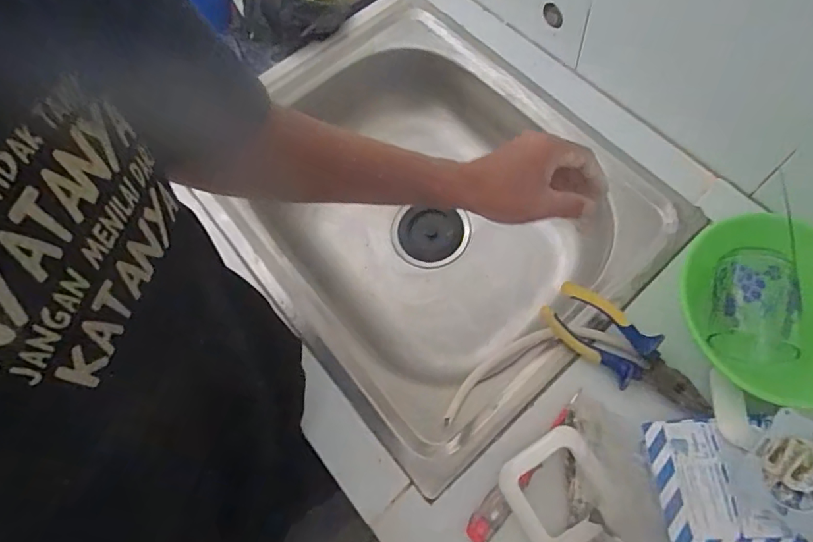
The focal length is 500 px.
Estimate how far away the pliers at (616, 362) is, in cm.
46.3
